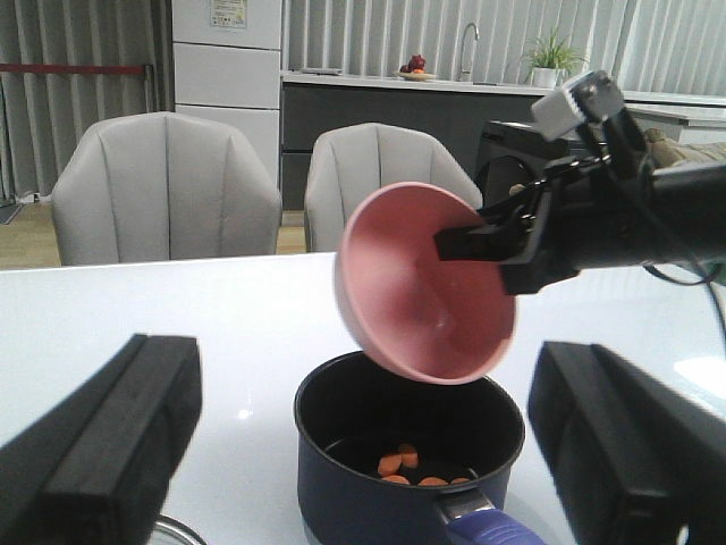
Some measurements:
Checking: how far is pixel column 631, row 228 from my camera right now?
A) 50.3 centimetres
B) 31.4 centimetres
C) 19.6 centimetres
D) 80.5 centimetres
B) 31.4 centimetres
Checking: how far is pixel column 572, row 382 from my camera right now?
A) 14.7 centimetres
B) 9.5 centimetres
B) 9.5 centimetres
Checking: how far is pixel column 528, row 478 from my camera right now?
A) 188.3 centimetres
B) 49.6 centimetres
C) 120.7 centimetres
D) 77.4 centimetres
B) 49.6 centimetres
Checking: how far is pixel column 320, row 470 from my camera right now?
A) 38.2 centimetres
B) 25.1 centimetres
A) 38.2 centimetres
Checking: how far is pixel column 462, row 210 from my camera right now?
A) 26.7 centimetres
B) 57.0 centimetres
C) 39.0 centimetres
C) 39.0 centimetres
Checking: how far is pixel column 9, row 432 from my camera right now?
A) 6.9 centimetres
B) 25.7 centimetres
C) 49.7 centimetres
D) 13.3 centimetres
C) 49.7 centimetres
